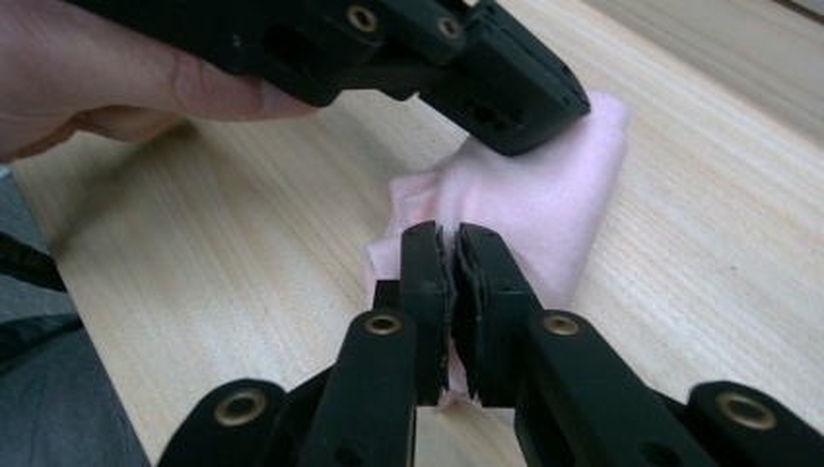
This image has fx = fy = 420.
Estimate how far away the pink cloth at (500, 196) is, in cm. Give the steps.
Physical size ≈ 5.0 cm
Edge pixels: (392, 192), (607, 201)
Size in the image = √((607 − 392)² + (201 − 192)²) = 215 px
Distance from the camera = focal length × physical size / size in the image = 420 × 5.0 / 215 = 9.8 cm
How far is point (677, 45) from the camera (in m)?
0.150
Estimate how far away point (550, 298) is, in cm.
9.1
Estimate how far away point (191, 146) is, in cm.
16.4
